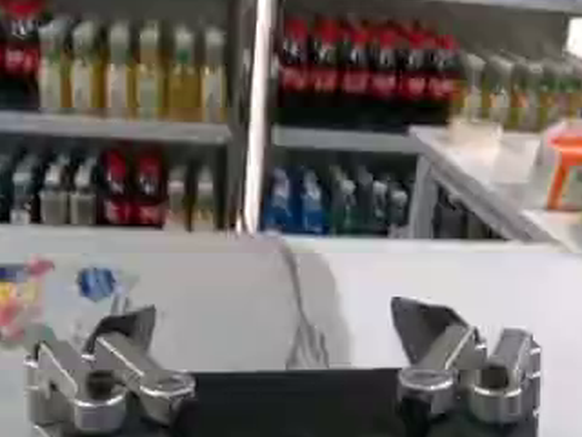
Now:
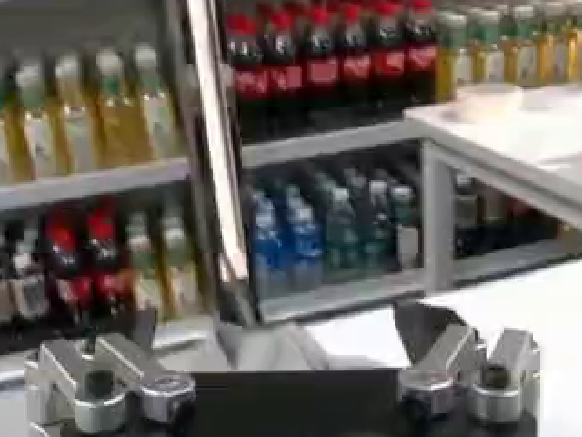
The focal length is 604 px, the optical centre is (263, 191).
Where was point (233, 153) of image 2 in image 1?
[267, 131]
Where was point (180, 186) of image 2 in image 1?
[219, 149]
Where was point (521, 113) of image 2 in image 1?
[495, 147]
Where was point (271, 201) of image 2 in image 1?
[290, 178]
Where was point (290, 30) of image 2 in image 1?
[334, 41]
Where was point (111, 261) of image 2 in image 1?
[152, 196]
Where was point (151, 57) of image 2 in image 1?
[218, 40]
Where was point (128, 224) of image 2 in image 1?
[171, 170]
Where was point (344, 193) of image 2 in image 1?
[351, 186]
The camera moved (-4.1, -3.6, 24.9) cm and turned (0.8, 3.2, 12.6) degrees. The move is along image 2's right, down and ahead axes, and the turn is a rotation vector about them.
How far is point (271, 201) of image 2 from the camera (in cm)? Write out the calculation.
Match in image 1: (290, 178)
Lens distortion: small
Corrected for the turn = (290, 178) rotated by (-0.8, -3.2, -12.6) degrees = (254, 184)
Parallax in x = 254 − 271 = -17 px
Pixels from centre = 254 − 263 = -9 px
Depth = (focal length × move right − pixels from centre × move ahead) / parallax = (604 × (-4.1) − (-9) × 24.9) / (-17) = (-2476.4 − (-224.1)) / (-17) = -2252.3 / (-17) = 132.5 cm
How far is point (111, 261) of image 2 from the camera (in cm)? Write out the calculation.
Match in image 1: (152, 196)
Lens distortion: small
Corrected for the turn = (152, 196) rotated by (-0.8, -3.2, -12.6) degrees = (122, 233)
Parallax in y = 233 − 261 = -28 px
Pixels from centre = 233 − 191 = 42 px
Depth = (focal length × move down − pixels from centre × move ahead) / parallax = (604 × (-3.6) − 42 × 24.9) / (-28) = (-2174.4 − 1045.8) / (-28) = -3220.2 / (-28) = 115.0 cm
